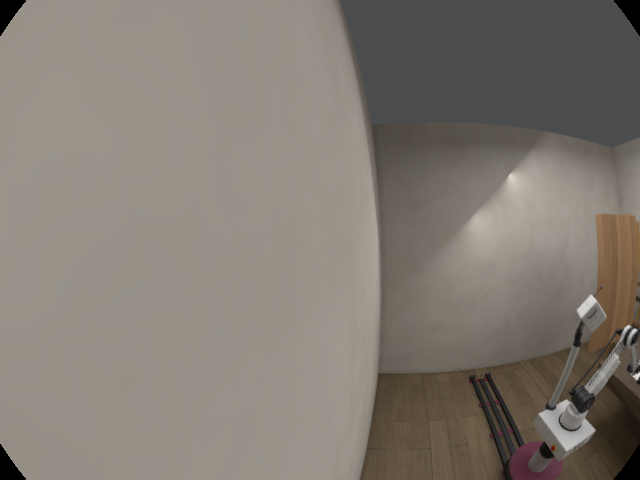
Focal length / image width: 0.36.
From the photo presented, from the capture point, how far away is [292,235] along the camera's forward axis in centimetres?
15.6

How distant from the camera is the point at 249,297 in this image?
4.07 inches

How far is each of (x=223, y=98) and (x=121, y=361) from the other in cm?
10.6

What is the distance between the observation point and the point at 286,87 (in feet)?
0.480

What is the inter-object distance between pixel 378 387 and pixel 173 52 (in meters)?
2.891

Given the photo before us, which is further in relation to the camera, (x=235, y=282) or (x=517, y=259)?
(x=517, y=259)

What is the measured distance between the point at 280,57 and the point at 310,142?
0.277 ft

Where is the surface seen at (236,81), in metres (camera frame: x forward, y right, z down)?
(0.089, -0.041, -0.079)

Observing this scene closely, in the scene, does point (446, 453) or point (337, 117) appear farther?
point (446, 453)

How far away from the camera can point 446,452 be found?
1089 mm

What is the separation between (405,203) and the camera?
90.13 inches

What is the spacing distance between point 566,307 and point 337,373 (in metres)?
3.648

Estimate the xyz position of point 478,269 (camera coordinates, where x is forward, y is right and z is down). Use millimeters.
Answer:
(2093, 1752, 326)

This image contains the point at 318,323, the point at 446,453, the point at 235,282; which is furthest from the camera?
the point at 446,453

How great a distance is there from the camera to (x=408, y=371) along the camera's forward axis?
2.385 meters

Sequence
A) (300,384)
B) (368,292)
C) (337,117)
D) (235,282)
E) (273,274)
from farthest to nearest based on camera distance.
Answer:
(368,292) > (337,117) > (300,384) > (273,274) > (235,282)

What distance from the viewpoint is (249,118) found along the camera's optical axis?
103mm

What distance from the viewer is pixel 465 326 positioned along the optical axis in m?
2.161

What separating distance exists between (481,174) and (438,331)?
1.844 meters

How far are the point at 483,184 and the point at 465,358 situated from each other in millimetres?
2083

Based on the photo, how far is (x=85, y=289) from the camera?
0.033 meters

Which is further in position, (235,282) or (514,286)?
(514,286)

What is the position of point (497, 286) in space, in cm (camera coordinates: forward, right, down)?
(202.6, 203.0, 53.2)
